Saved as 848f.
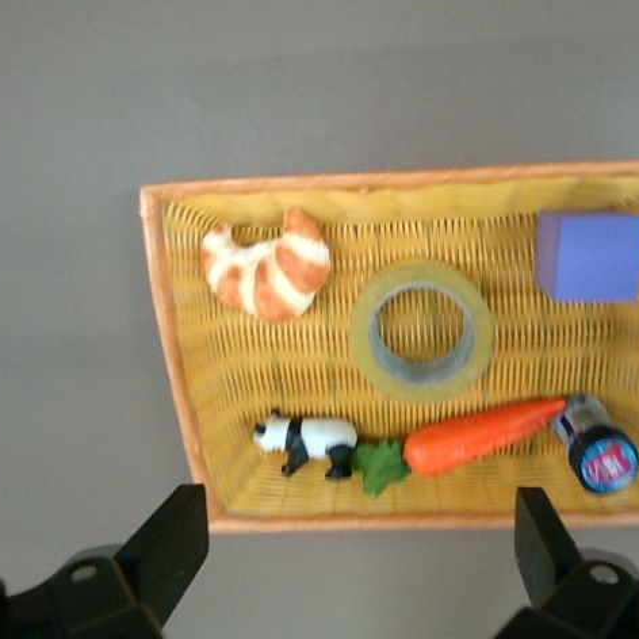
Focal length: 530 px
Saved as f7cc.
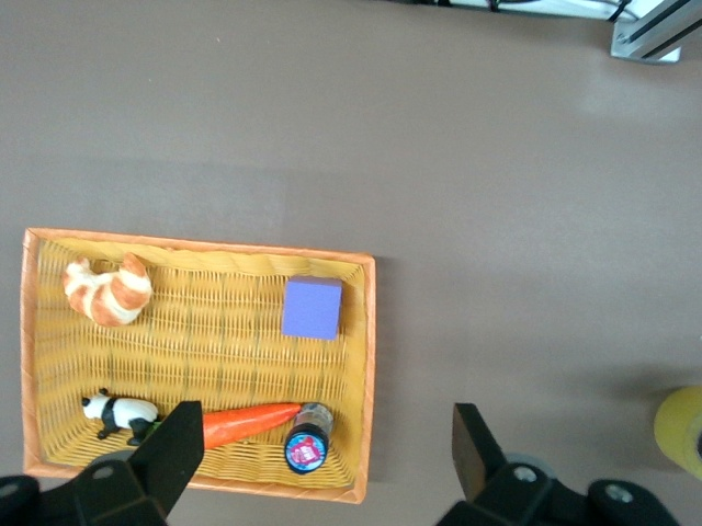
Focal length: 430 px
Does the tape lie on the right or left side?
right
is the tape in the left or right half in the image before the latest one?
right
